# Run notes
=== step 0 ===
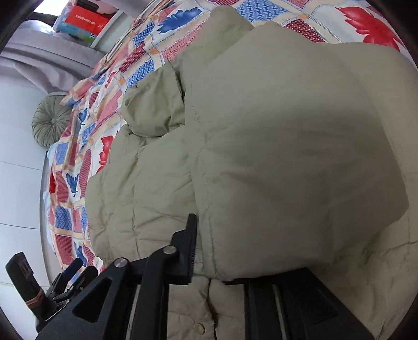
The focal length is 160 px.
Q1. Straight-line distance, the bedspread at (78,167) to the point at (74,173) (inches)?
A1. 2.5

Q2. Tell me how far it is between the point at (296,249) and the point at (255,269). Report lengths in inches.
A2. 0.8

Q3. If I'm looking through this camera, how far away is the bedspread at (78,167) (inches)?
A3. 18.7

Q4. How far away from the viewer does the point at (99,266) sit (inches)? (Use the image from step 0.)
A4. 12.4

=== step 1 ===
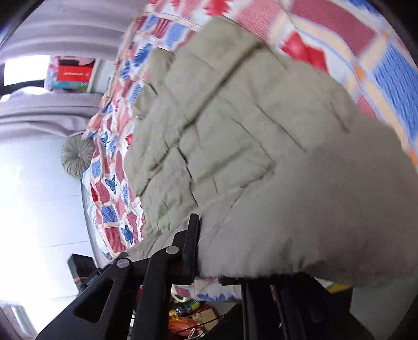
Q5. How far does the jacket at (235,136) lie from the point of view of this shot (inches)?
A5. 8.7

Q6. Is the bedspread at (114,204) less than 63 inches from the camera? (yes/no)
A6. Yes

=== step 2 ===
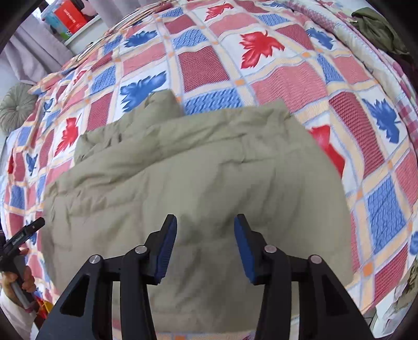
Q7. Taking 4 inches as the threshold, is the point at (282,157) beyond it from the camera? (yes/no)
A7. Yes

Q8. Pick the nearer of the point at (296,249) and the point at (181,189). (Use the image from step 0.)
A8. point at (296,249)

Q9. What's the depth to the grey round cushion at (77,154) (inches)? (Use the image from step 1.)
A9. 39.0

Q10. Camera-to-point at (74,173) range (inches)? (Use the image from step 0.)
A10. 19.7

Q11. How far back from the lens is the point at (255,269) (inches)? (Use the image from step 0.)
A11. 2.5

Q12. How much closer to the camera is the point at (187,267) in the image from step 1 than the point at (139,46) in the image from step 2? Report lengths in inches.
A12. 11.3

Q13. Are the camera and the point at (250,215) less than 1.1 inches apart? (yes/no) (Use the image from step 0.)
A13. No

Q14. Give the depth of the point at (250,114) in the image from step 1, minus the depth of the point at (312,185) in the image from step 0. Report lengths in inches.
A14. 5.6

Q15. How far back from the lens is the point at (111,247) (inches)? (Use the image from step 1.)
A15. 28.8

